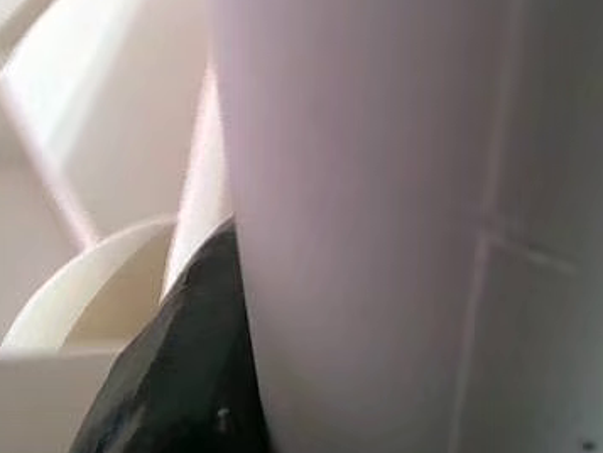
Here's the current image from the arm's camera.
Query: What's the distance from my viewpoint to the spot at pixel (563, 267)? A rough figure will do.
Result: 5 cm
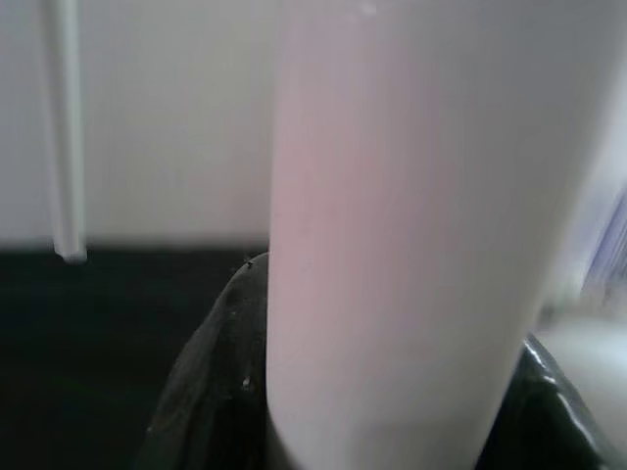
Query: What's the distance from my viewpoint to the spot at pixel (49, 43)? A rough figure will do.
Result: 46 cm
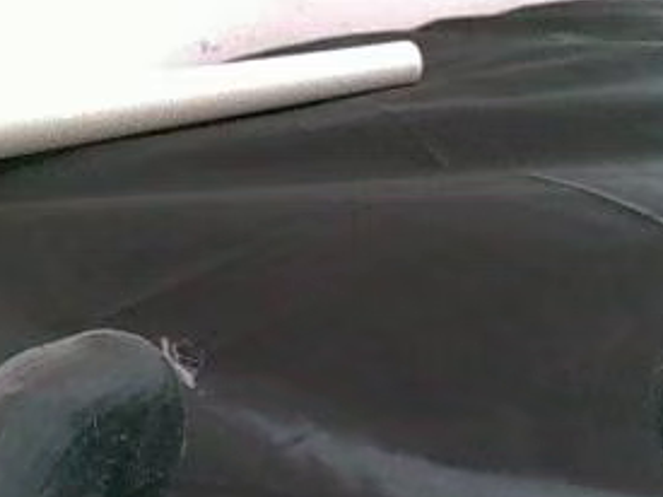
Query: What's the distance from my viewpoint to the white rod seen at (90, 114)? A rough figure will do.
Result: 55 cm
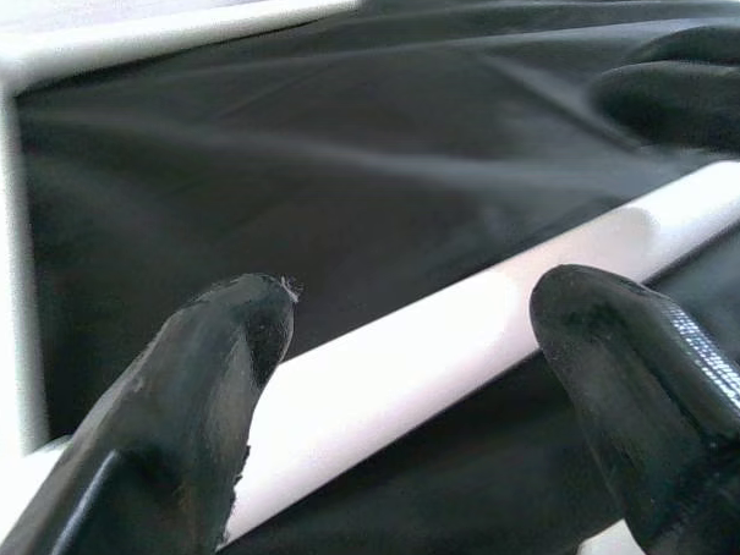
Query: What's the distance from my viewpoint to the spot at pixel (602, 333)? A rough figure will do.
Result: 8 cm
